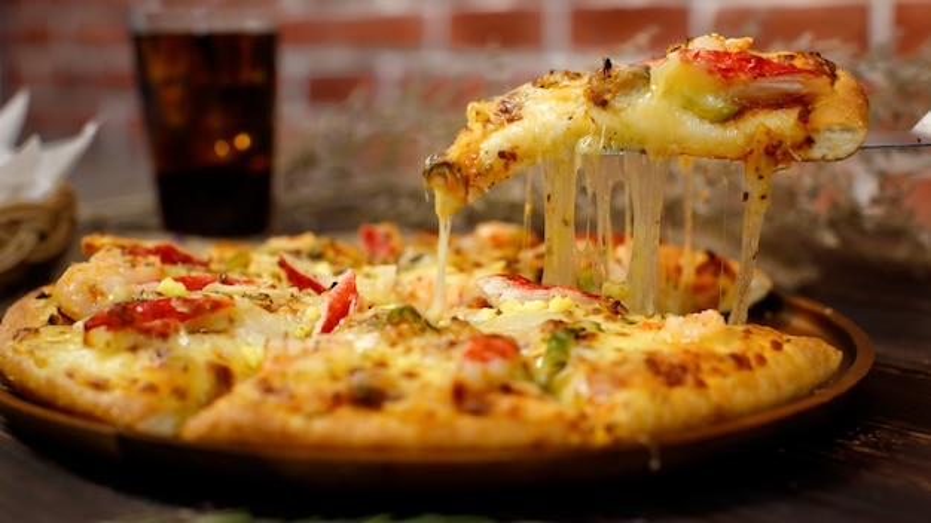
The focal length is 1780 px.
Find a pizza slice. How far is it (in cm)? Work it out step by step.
Location: (653, 130)
Edges: (427, 183), (867, 106)
Apparent size = sqrt((867 - 427)^2 + (183 - 106)^2) = 447 px
True size: about 14.1 cm
Distance = focal length * true size / apparent size = 1780 * 14.1 / 447 = 56.1 cm
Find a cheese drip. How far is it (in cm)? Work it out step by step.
Location: (751, 225)
Edges: (738, 324), (765, 132)
Apparent size = sqrt((765 - 738)^2 + (324 - 132)^2) = 194 px
True size: about 6.1 cm
Distance = focal length * true size / apparent size = 1780 * 6.1 / 194 = 56.0 cm
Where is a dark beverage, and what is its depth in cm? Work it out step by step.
Location: (210, 127)
Edges: (200, 33), (220, 235)
Apparent size = sqrt((220 - 200)^2 + (235 - 33)^2) = 203 px
True size: about 9.7 cm
Distance = focal length * true size / apparent size = 1780 * 9.7 / 203 = 85.1 cm
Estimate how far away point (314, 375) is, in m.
0.479
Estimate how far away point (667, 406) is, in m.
0.472
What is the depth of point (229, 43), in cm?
83.5
